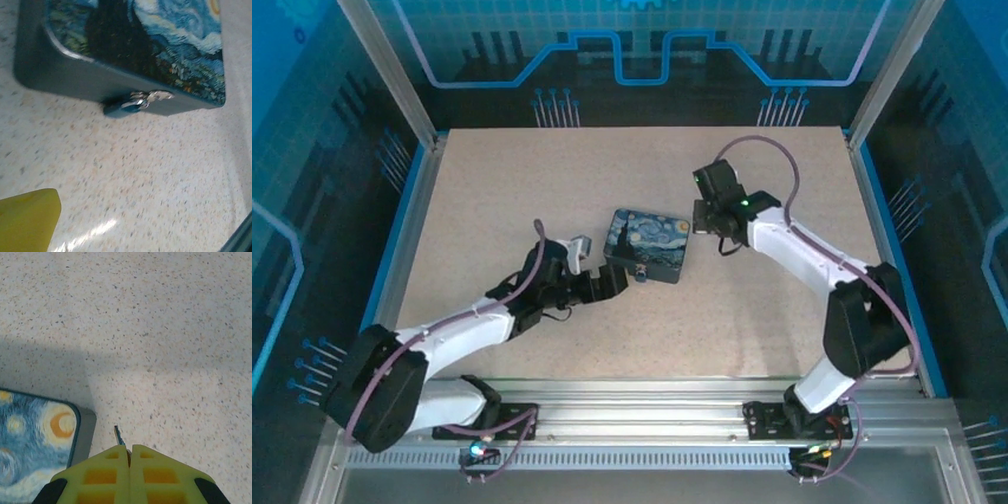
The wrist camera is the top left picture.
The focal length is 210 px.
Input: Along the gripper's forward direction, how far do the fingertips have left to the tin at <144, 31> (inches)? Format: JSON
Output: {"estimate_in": 3.1}
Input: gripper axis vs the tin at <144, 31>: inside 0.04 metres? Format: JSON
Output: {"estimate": false}
